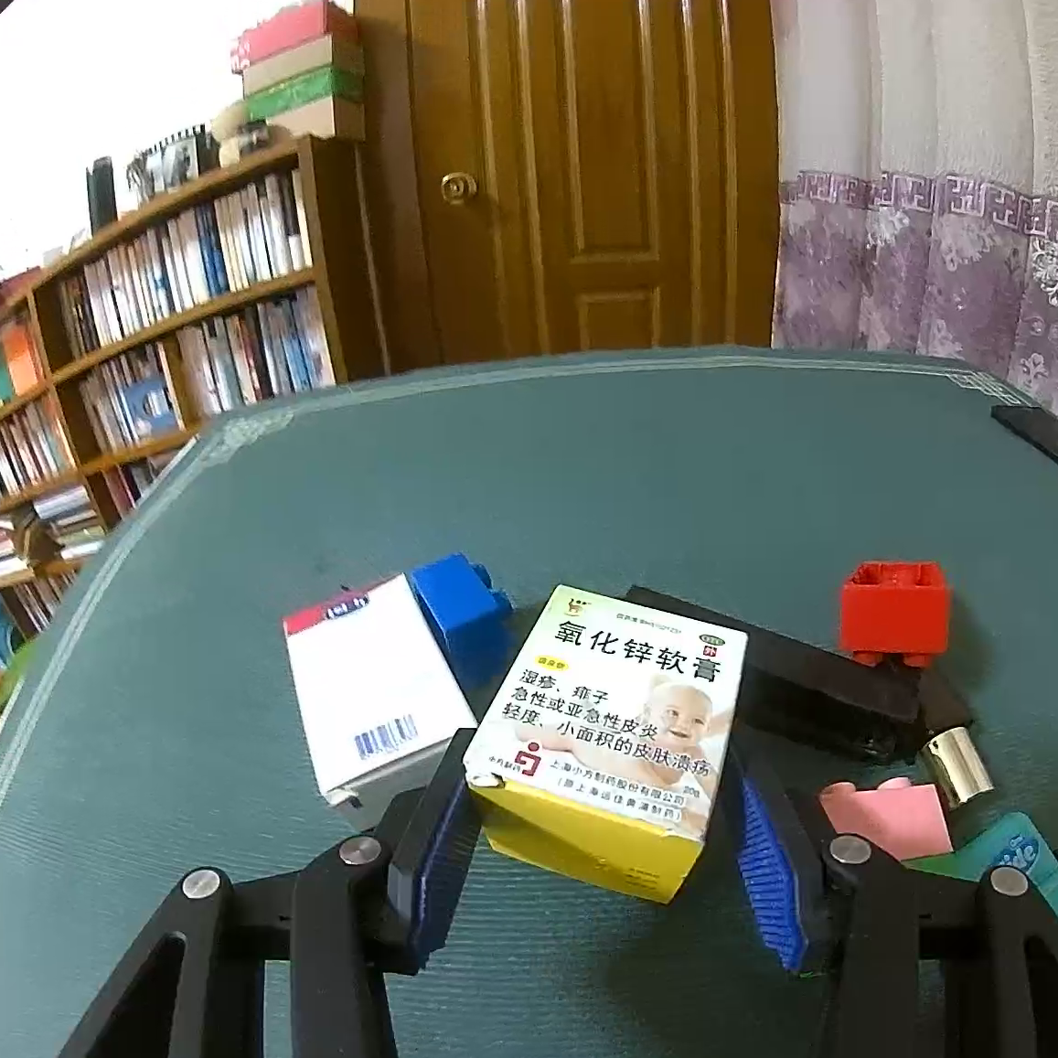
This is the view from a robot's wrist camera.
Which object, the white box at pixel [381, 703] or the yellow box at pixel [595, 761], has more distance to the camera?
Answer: Farther: the white box
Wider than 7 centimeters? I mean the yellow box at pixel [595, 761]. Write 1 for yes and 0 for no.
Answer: 0
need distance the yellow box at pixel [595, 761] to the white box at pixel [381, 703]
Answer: Roughly 7.7 centimeters in a straight line.
